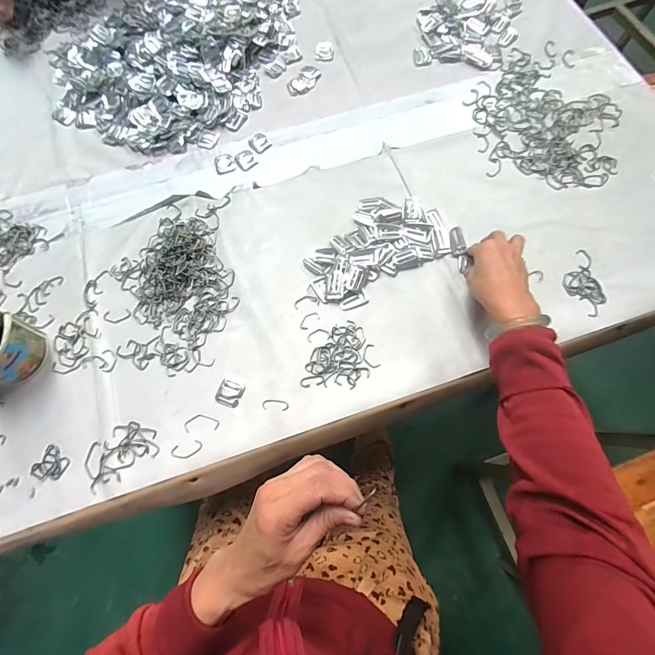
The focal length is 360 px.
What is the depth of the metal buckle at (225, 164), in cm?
58.8
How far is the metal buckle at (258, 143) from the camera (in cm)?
59.7
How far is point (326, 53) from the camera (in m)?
0.650
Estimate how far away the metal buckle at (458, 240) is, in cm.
50.6
